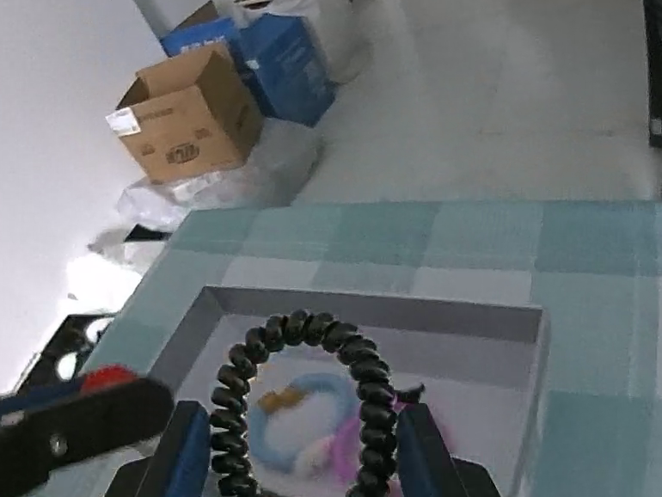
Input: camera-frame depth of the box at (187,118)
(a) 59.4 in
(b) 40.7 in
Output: (b) 40.7 in
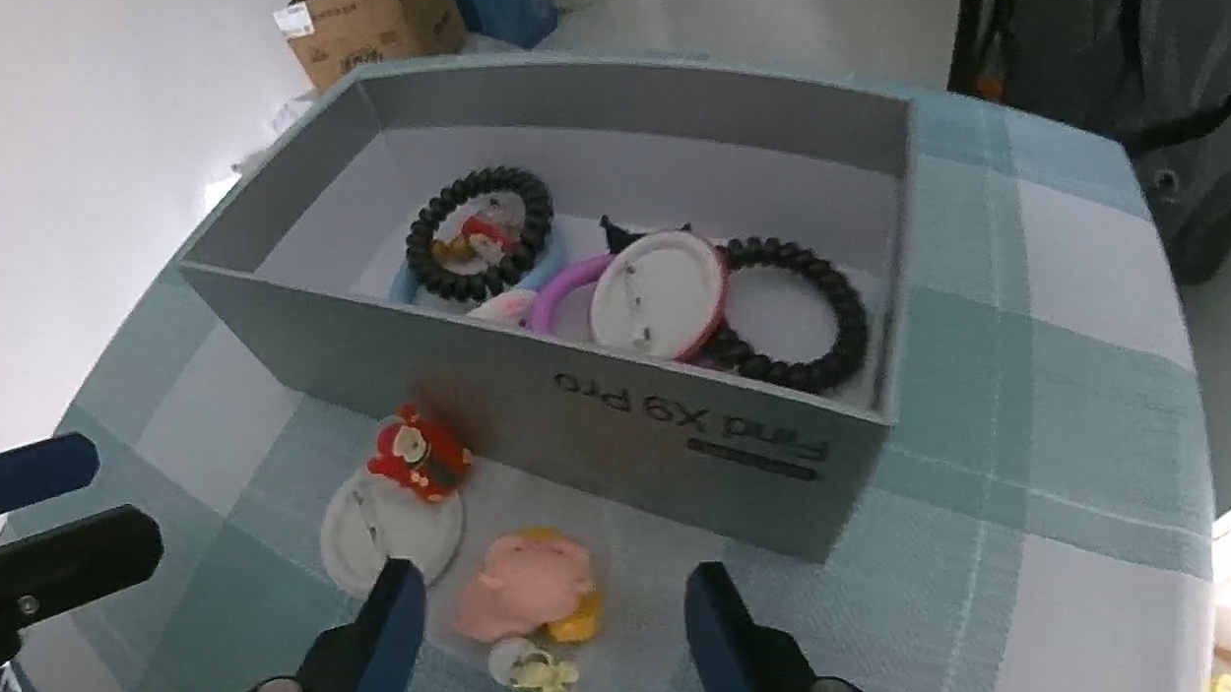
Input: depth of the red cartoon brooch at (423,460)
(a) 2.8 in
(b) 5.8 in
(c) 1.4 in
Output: (b) 5.8 in
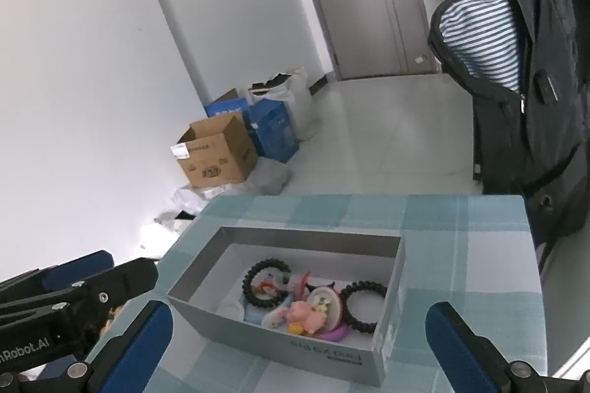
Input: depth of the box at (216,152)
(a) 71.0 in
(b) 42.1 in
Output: (b) 42.1 in
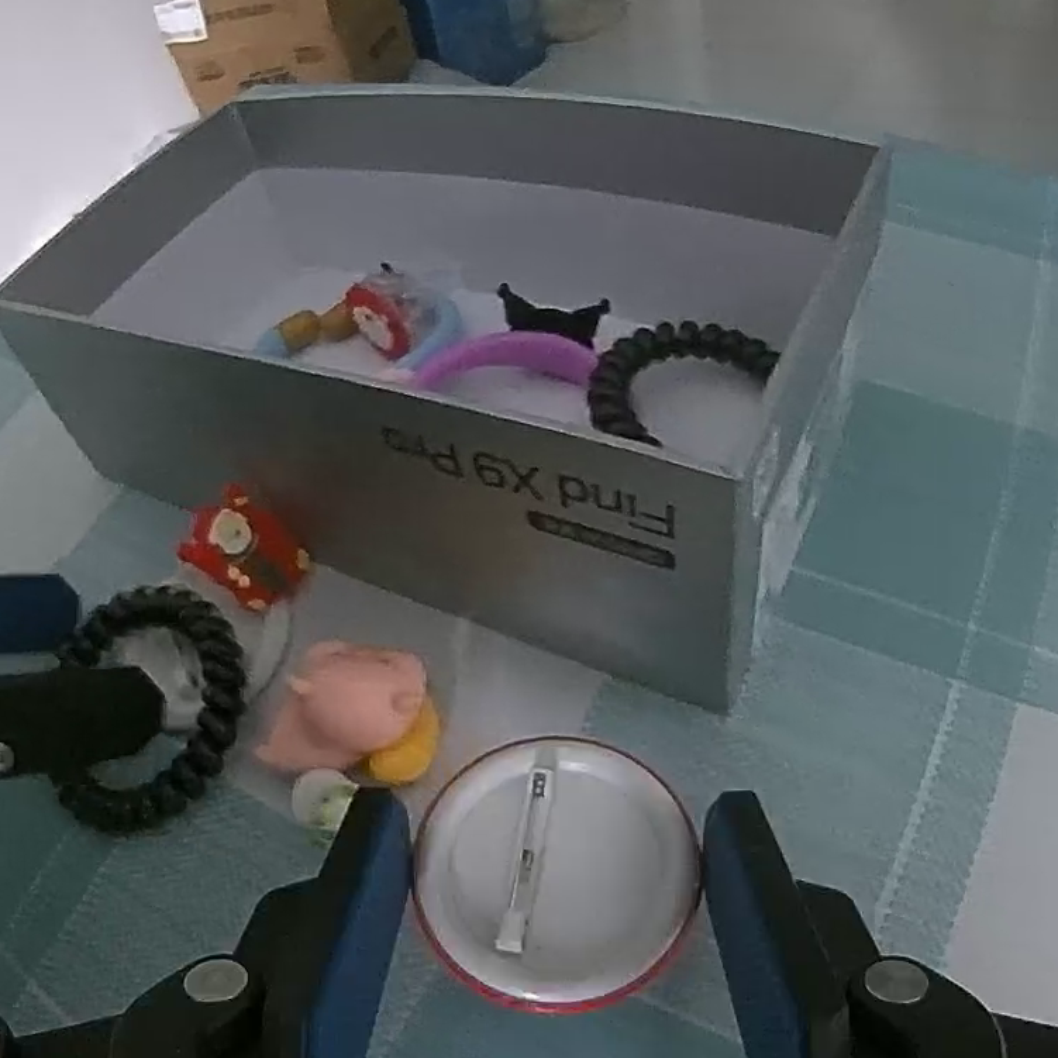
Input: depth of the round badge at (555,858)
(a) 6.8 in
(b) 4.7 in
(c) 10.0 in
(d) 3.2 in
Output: (b) 4.7 in
